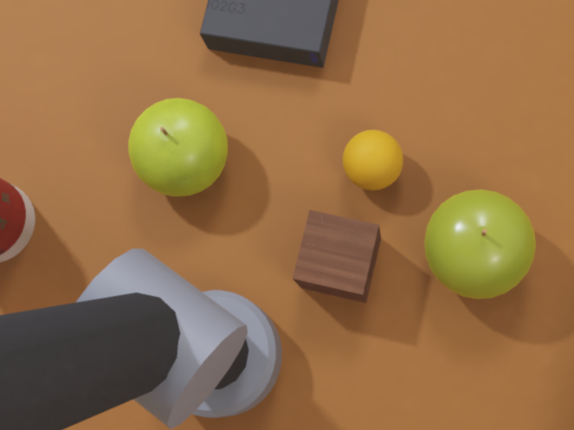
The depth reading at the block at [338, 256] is 53.4 cm.
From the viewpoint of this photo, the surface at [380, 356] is 56.2 cm away.
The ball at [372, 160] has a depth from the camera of 55.0 cm.
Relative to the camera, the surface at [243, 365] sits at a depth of 53.0 cm.
